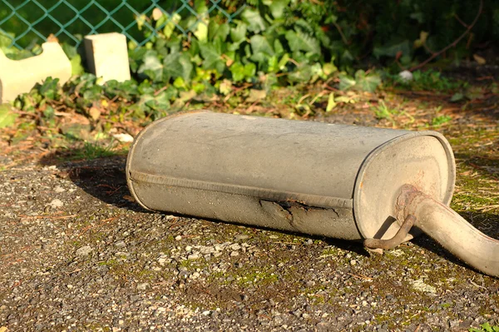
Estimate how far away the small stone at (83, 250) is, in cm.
248.7
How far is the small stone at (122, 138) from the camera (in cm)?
378.7
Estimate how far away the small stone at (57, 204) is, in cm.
289.3
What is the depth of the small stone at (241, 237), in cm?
254.9
